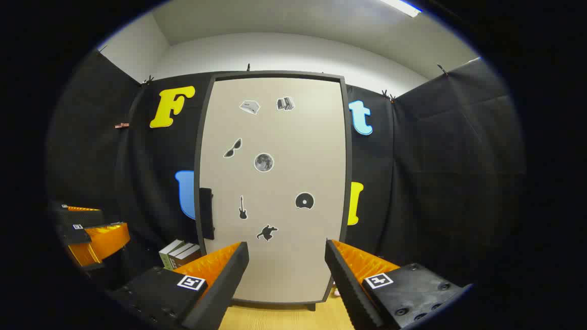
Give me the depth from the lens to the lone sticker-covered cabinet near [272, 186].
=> approx. 37.3 centimetres
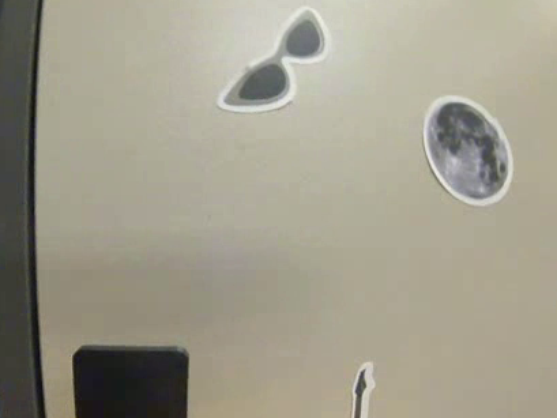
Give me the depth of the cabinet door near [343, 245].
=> approx. 15.9 centimetres
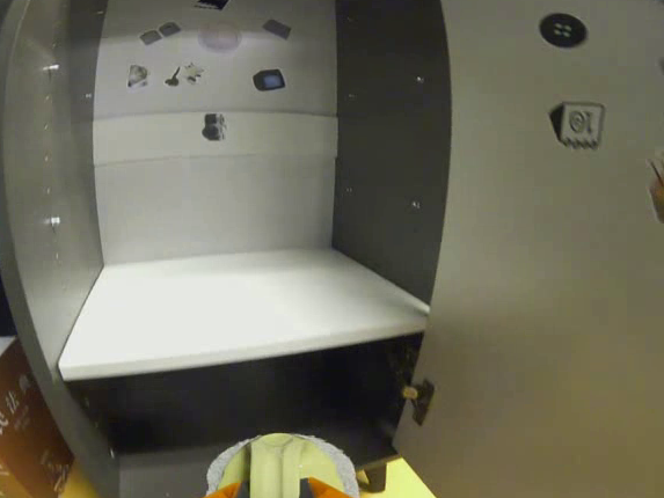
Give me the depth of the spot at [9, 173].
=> approx. 17.3 centimetres
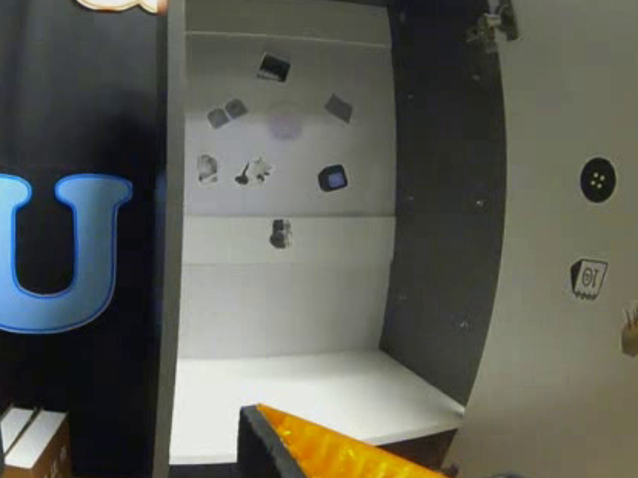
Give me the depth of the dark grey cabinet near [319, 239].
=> approx. 76.5 centimetres
